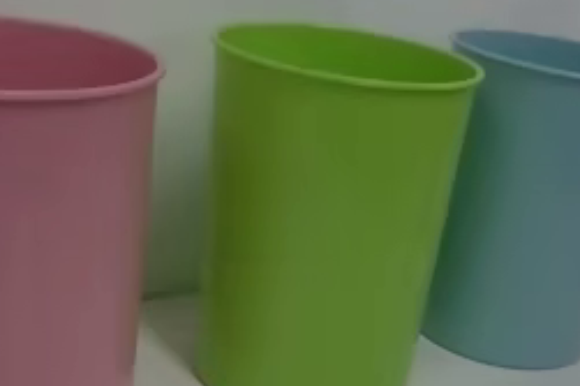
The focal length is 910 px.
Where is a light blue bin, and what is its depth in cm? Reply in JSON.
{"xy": [551, 165], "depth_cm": 58.3}
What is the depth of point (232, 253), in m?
0.524
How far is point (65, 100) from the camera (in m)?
0.360
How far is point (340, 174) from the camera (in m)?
0.478
